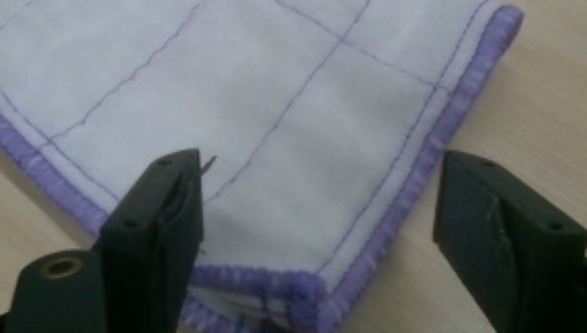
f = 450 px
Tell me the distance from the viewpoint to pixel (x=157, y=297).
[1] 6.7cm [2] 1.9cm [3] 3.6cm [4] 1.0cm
[1] 6.7cm
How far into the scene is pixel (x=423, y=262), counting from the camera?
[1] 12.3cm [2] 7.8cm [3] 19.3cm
[1] 12.3cm
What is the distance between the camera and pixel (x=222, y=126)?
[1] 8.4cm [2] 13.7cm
[2] 13.7cm
